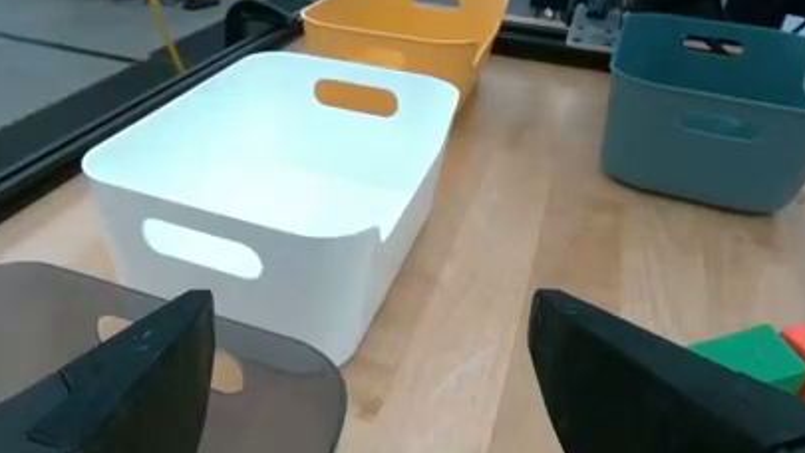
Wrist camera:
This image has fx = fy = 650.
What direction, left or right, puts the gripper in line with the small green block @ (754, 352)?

right

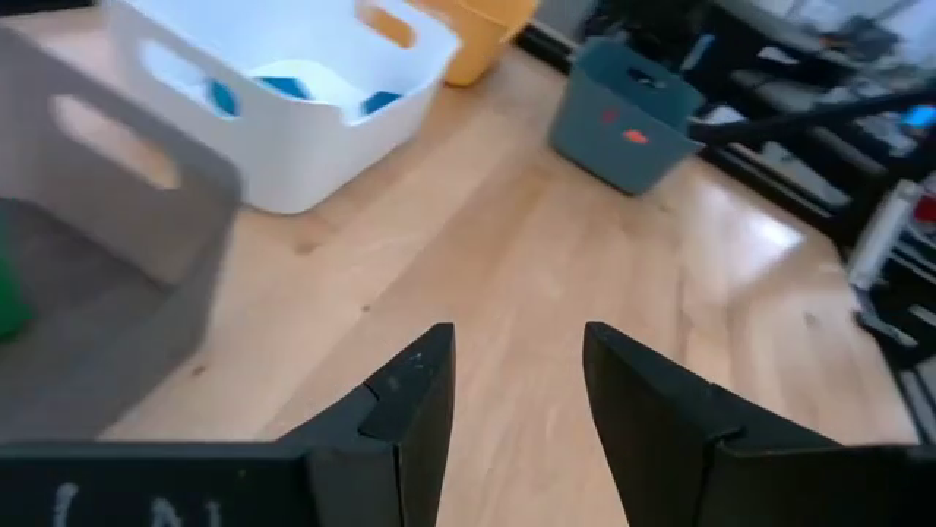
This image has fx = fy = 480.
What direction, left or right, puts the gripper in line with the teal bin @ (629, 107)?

right

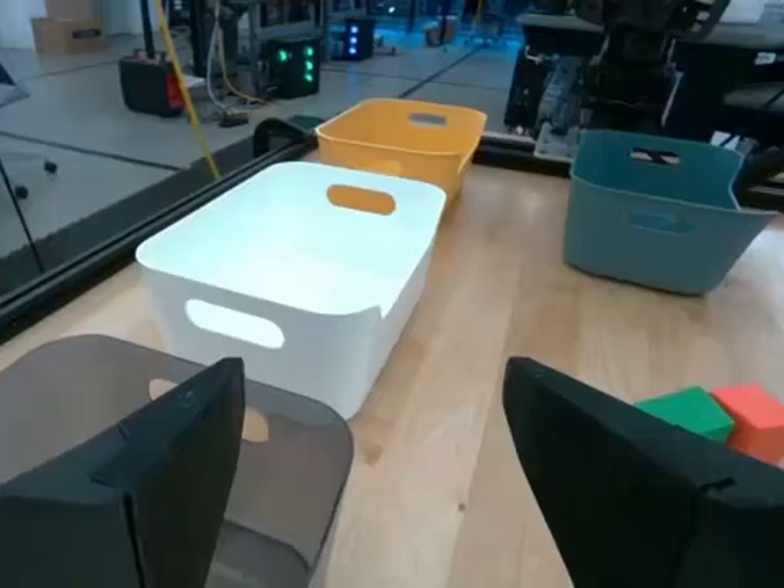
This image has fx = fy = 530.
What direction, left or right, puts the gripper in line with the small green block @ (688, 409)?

right

